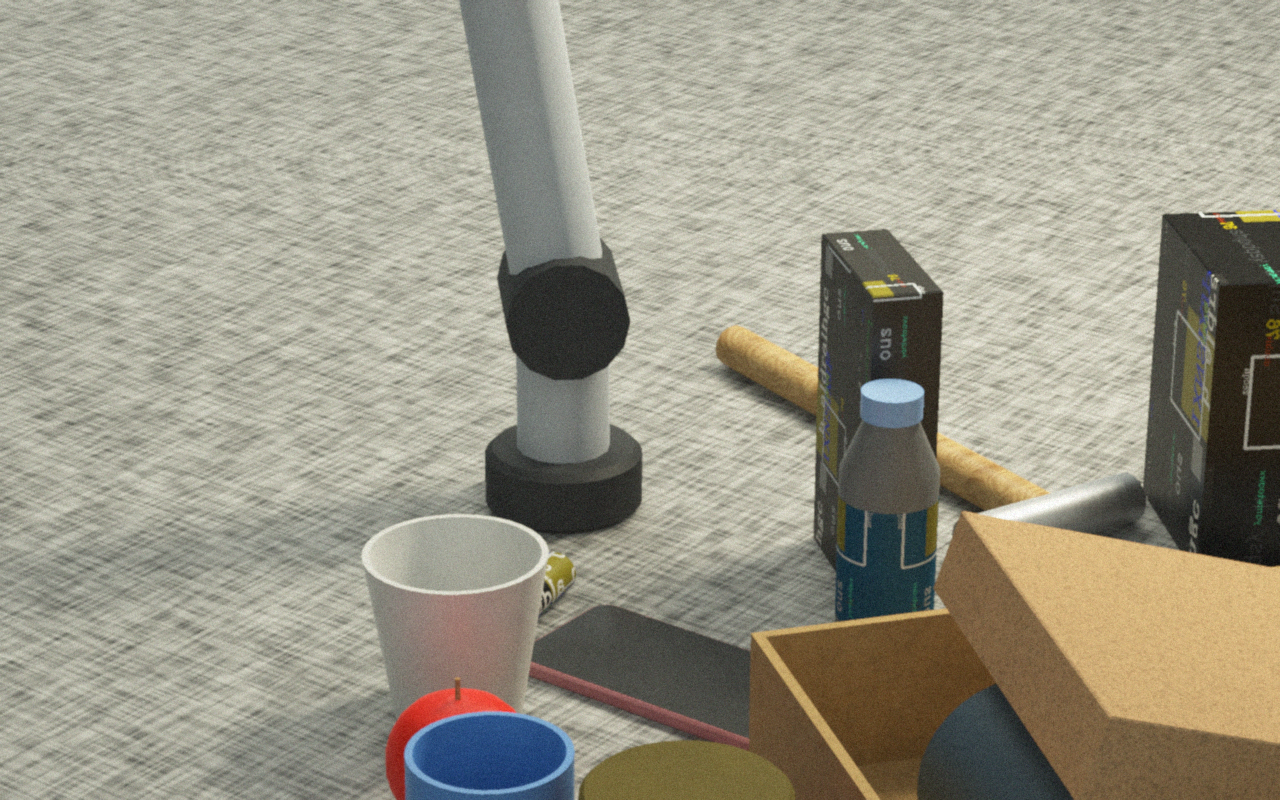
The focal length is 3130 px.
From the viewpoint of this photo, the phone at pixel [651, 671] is 1.50 m away.
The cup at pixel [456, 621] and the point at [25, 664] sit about 0.24 m from each other.
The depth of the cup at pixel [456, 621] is 1.42 m.
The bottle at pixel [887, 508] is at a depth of 1.50 m.
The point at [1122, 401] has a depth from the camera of 1.83 m.
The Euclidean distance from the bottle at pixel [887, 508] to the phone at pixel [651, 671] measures 0.14 m.
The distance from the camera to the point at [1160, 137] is 2.30 m.
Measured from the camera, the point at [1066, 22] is 2.59 m away.
